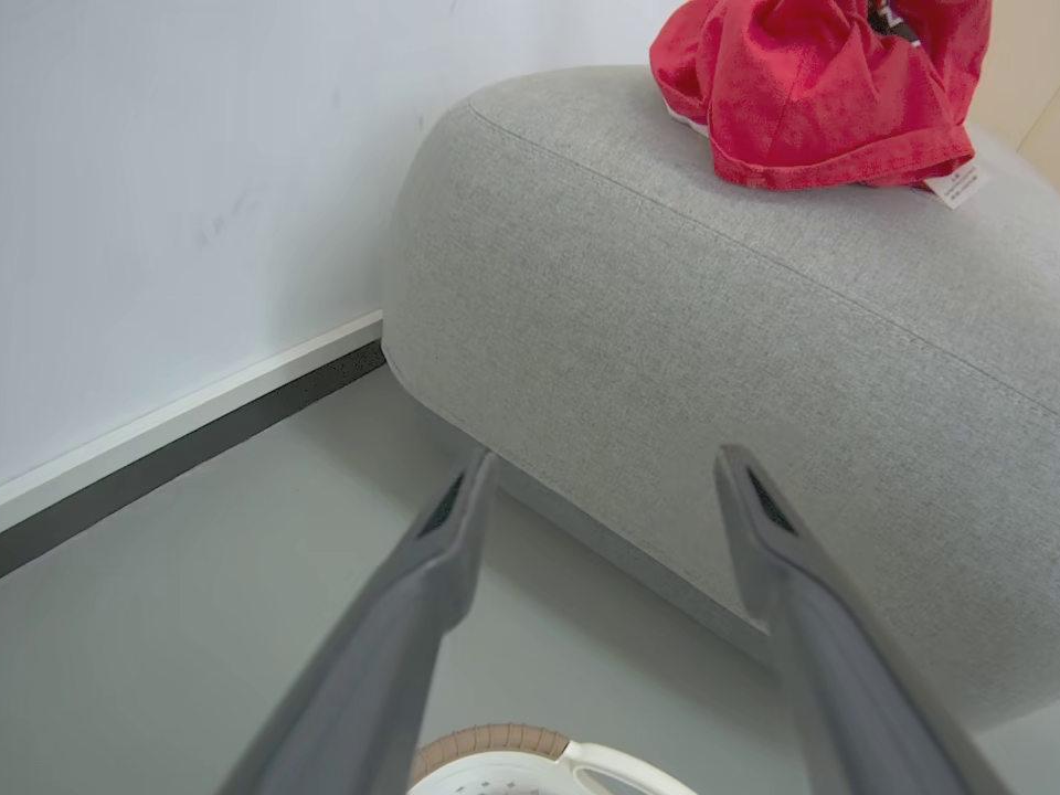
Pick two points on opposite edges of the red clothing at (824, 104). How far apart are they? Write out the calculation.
True size ≈ 17.0 cm
Edge pixels: (665, 104), (970, 104)
Apparent size = 970 − 665 = 305 px
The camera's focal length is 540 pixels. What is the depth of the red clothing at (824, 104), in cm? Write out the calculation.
Distance = focal length × true size / apparent size = 540 × 17.0 / 305 = 30.1 cm
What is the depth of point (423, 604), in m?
0.076
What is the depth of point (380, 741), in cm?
6.2
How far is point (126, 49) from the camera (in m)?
0.277
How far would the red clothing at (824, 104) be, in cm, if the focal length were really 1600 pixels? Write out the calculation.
Distance = focal length × true size / apparent size = 1600 × 17.0 / 305 = 89.2 cm
